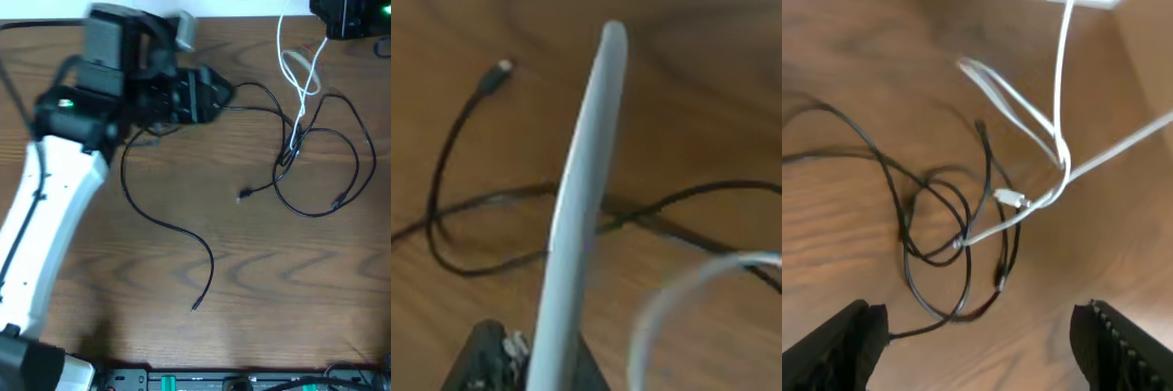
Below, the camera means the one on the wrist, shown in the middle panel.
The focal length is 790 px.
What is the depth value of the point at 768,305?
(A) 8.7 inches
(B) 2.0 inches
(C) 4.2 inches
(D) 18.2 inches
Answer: (D)
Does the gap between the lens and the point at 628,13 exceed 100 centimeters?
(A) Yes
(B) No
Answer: (B)
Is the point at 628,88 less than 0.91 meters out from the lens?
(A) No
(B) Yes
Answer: (B)
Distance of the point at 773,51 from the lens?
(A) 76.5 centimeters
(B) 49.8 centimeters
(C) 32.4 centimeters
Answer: (B)
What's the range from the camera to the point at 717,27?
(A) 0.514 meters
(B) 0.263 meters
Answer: (A)
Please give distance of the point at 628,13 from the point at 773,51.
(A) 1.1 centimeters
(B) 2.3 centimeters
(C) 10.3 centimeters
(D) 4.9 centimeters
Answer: (C)
